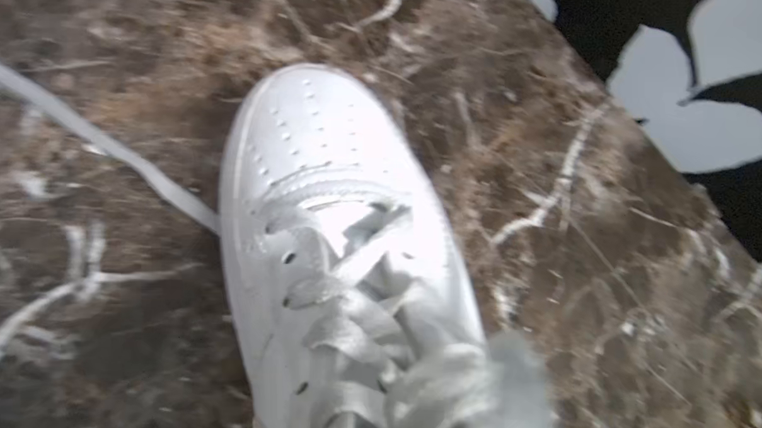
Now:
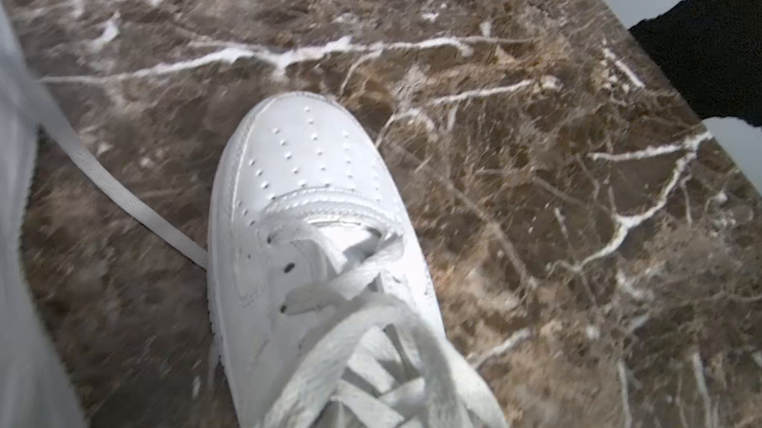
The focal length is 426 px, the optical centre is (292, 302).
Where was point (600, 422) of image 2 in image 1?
hidden
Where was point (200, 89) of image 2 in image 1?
out of view
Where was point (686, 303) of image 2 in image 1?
[452, 56]
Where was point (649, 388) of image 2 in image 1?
[422, 119]
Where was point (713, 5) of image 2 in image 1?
out of view
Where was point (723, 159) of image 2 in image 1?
out of view
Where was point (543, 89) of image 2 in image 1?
out of view
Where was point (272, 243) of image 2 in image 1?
moved
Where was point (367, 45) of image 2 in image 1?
out of view
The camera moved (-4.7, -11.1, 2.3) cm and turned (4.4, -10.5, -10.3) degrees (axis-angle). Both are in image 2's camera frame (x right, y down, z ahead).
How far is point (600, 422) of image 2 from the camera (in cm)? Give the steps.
Match in image 1: hidden, so can't triangulate
Depth: about 21.8 cm
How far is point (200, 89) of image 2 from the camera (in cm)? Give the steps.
Match in image 1: out of view, so can't triangulate
Depth: about 23.7 cm
